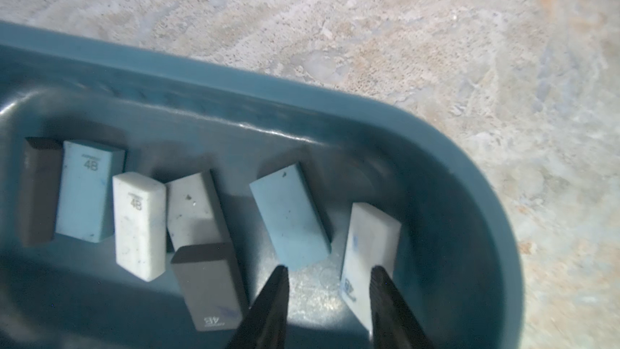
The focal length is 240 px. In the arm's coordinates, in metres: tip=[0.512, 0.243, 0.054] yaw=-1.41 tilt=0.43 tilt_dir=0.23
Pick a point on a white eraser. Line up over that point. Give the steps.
White eraser: at (138, 191)
Going straight down, the gripper lands at: (335, 245)
Gap right in the image ≈ -0.085 m
Gap up in the image ≈ 0.029 m
Image right, in the arm's axes = (cos(yaw), sin(yaw)) = (cos(-1.41), sin(-1.41)) = (0.160, -0.987)
Image up, in the arm's axes = (-sin(yaw), cos(yaw)) = (0.987, 0.160)
Move = gap right × image right + gap up × image up = -0.085 × (0.160, -0.987) + 0.029 × (0.987, 0.160) = (0.015, 0.089) m
New position = tip + move = (0.512, 0.243) + (0.015, 0.089) = (0.527, 0.332) m
Distance to move = √(0.015² + 0.089²) = 0.090 m
Already lined up (within 0.02 m)? 0.090 ≥ 0.02, so no
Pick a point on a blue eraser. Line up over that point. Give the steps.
Blue eraser: at (92, 161)
Going straight down, the gripper lands at: (335, 245)
Gap right in the image ≈ -0.116 m
Gap up in the image ≈ 0.040 m
Image right, in the arm's axes = (cos(yaw), sin(yaw)) = (cos(-1.41), sin(-1.41)) = (0.160, -0.987)
Image up, in the arm's axes = (-sin(yaw), cos(yaw)) = (0.987, 0.160)
Move = gap right × image right + gap up × image up = -0.116 × (0.160, -0.987) + 0.040 × (0.987, 0.160) = (0.021, 0.121) m
New position = tip + move = (0.512, 0.243) + (0.021, 0.121) = (0.533, 0.364) m
Distance to move = √(0.021² + 0.121²) = 0.123 m
Already lined up (within 0.02 m)? 0.123 ≥ 0.02, so no
